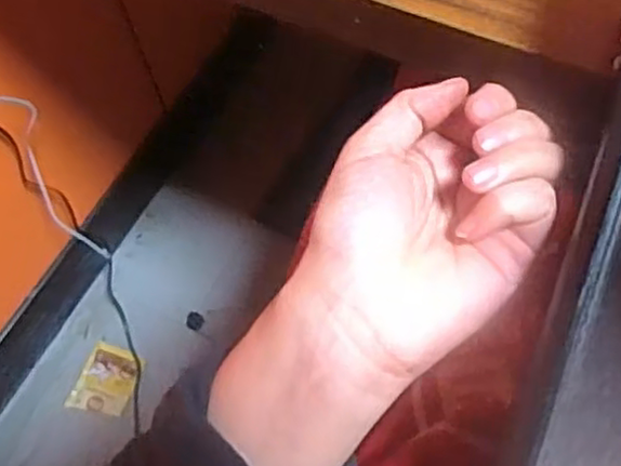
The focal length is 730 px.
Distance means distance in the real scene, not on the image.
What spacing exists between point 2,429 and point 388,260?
0.92 meters

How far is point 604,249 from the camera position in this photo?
22.4cm

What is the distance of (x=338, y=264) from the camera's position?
0.775 ft

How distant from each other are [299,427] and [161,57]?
2.842 ft

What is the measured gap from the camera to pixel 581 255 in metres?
0.23

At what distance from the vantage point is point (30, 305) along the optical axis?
98.1cm

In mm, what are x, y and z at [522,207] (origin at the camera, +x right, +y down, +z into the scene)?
(68, -9, 236)

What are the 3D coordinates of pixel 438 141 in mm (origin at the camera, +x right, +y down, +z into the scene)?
(49, -36, 275)

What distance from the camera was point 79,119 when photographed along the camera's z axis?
0.88m

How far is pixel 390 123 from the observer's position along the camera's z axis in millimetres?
258

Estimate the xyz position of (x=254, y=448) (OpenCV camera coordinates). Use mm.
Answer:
(-19, 73, 265)

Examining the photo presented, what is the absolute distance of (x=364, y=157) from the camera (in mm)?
250

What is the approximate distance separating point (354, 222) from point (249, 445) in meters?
0.09

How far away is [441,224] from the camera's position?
0.851 ft

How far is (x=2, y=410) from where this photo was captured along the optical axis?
1.01m
